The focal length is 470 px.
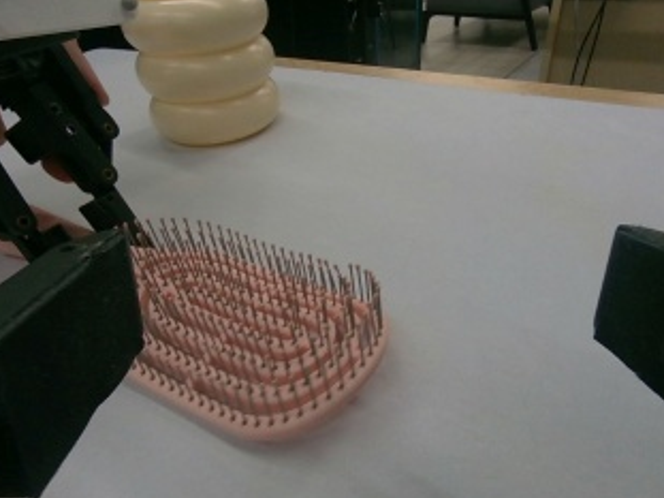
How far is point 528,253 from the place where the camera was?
217 mm

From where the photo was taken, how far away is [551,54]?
1.40m

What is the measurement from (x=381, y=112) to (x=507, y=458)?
0.995 ft

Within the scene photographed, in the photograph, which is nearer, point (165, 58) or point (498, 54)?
point (165, 58)

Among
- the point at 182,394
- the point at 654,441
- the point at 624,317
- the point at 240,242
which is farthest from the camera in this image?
the point at 240,242

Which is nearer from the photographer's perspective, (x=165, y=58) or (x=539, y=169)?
(x=539, y=169)

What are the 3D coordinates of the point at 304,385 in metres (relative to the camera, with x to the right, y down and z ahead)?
(-0.009, 0.046, 0.157)

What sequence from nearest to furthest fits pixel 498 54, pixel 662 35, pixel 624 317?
pixel 624 317 → pixel 662 35 → pixel 498 54

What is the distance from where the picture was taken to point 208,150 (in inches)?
13.77

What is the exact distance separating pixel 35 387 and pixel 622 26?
5.126 feet

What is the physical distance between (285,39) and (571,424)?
4.886ft

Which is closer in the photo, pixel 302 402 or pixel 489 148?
pixel 302 402

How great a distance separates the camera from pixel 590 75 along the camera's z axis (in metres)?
1.34

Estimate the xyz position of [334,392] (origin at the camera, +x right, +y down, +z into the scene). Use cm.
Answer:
(0.1, 4.8, 15.6)

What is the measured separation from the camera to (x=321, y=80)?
471mm

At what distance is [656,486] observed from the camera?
12.7 cm

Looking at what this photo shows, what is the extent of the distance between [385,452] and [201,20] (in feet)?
0.92

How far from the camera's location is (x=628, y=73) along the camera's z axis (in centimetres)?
127.6

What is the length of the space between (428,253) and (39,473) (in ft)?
0.61

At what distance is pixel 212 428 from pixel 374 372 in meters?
0.06

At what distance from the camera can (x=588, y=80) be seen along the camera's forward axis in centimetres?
134.8

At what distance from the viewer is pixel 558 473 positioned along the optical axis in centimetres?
13.3

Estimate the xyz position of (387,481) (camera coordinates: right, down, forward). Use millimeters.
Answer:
(16, 69, 136)
